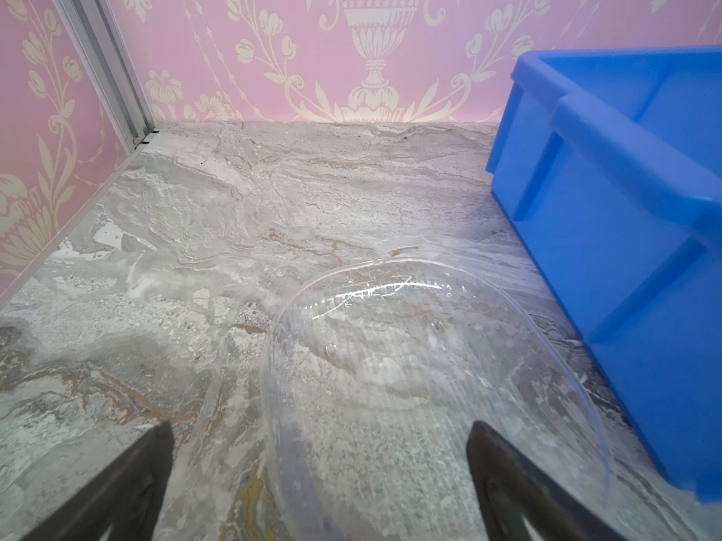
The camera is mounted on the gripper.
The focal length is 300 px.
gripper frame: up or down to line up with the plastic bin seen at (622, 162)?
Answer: Up.
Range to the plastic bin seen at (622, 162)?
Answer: Around 12.6 cm.
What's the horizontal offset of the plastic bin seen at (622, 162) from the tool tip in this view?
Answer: 12.8 cm right.
